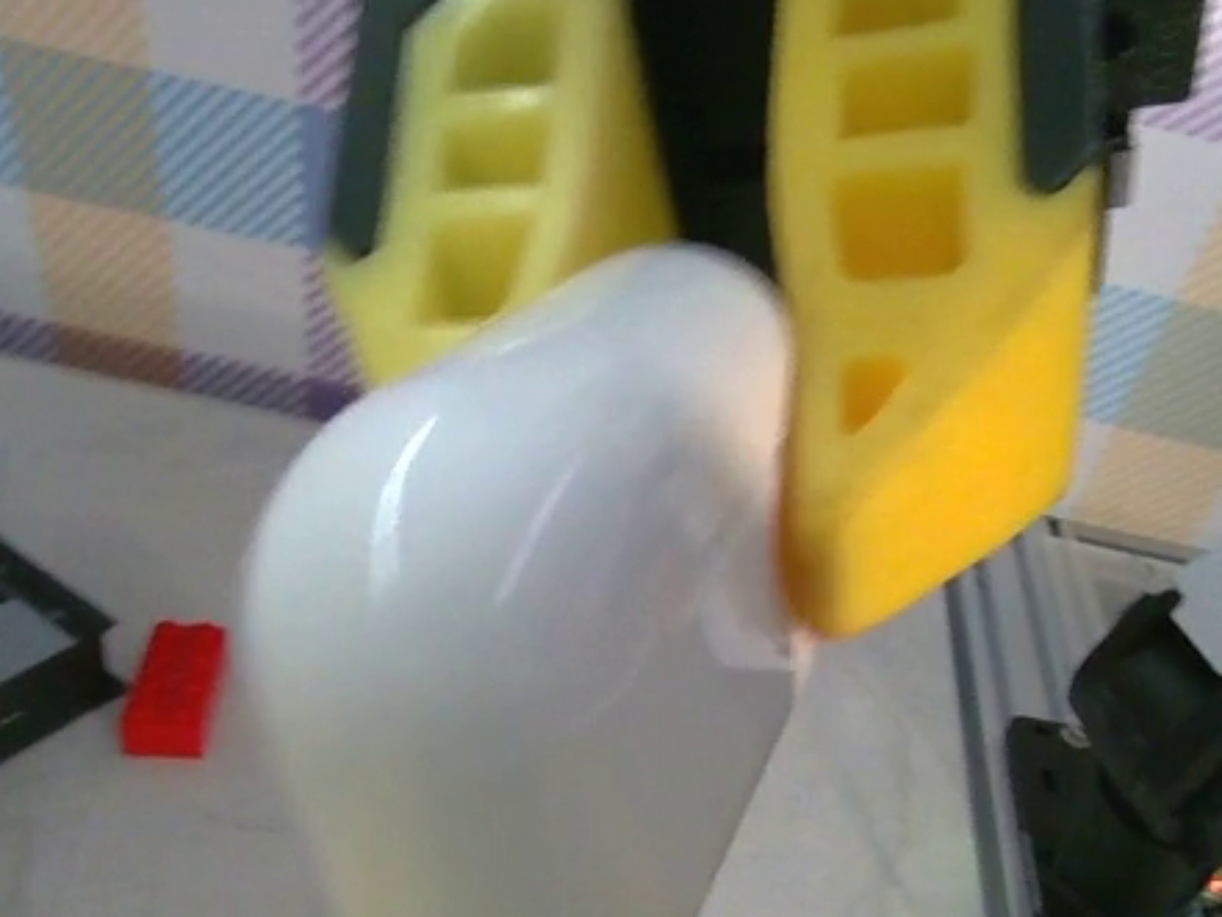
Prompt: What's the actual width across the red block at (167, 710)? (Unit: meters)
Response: 0.032 m

